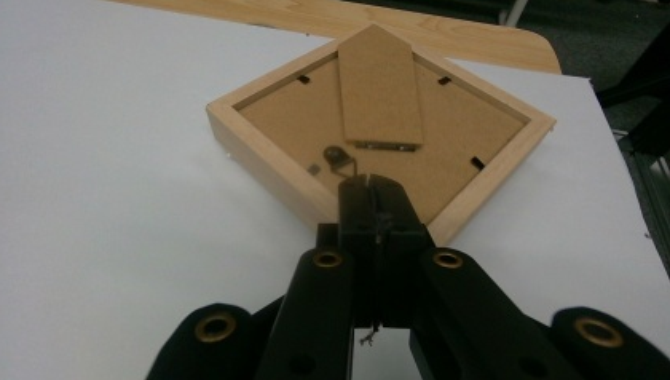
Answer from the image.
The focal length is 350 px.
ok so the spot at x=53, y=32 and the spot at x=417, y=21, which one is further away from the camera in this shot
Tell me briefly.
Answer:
I'd go with the spot at x=417, y=21.
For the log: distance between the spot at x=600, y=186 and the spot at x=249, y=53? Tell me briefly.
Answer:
It's about 22.7 centimeters.
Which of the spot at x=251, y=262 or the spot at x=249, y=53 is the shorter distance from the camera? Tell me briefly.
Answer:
I'd say the spot at x=251, y=262.
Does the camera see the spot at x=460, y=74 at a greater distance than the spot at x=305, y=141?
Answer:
Yes
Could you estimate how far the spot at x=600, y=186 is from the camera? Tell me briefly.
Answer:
Maybe 18.6 centimeters.
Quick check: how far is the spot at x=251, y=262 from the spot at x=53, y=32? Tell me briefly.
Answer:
Best guess: 23.2 centimeters.
